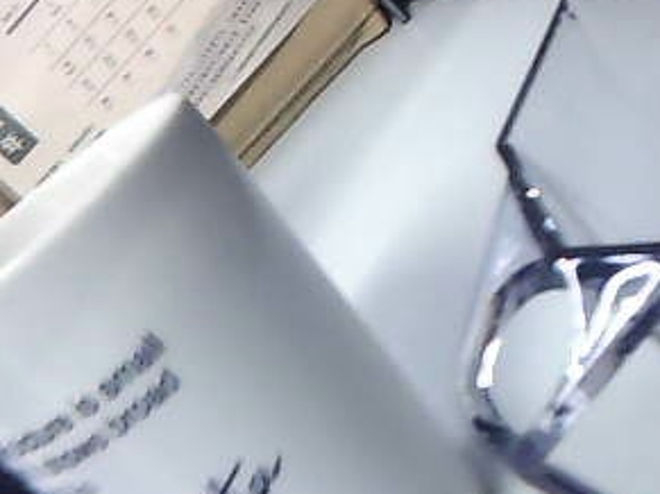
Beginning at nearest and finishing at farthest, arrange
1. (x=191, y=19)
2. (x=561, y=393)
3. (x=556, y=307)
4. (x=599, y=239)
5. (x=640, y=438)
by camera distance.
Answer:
(x=561, y=393) < (x=599, y=239) < (x=640, y=438) < (x=556, y=307) < (x=191, y=19)

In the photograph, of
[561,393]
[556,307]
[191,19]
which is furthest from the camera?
[191,19]

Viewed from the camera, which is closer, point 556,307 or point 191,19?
point 556,307

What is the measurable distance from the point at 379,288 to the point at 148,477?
0.537ft

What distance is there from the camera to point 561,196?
0.161 meters

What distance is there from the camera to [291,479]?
21.2cm

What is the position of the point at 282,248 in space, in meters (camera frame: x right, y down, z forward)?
(-0.010, 0.000, 0.218)

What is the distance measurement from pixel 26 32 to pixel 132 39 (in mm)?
45

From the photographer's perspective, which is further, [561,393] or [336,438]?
[336,438]

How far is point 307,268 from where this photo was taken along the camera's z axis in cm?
22.5

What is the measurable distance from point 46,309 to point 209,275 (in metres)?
0.030

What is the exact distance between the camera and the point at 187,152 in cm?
20.2

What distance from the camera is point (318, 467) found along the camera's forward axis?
0.215m

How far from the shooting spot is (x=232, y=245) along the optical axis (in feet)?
0.672

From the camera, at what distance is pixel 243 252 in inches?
8.15

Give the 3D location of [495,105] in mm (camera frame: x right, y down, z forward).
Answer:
(59, -51, 370)

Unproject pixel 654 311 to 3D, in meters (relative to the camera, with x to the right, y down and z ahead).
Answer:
(0.041, 0.008, 0.128)

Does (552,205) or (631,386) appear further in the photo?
(631,386)

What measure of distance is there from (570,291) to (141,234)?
8.5 centimetres

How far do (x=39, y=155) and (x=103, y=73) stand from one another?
0.047 metres

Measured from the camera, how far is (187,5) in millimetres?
460

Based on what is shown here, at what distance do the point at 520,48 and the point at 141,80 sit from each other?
6.91 inches

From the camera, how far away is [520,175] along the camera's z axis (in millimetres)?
159
